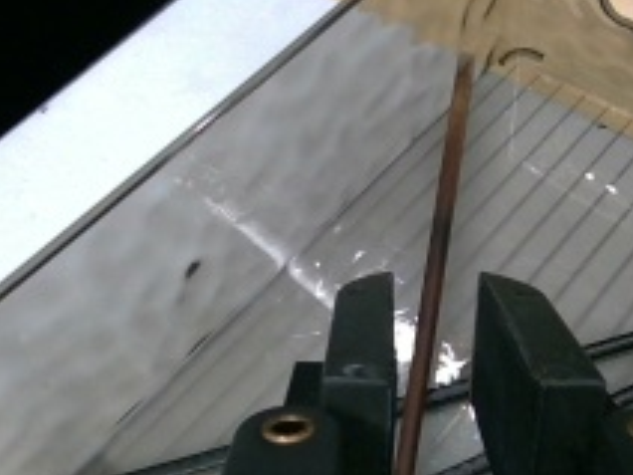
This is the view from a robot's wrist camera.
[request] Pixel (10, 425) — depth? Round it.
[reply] 7 inches.
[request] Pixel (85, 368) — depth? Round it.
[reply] 7 inches.
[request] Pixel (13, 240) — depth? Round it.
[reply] 10 inches.
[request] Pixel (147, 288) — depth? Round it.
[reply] 7 inches.
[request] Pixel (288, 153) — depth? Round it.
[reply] 8 inches.
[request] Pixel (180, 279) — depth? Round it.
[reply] 8 inches.
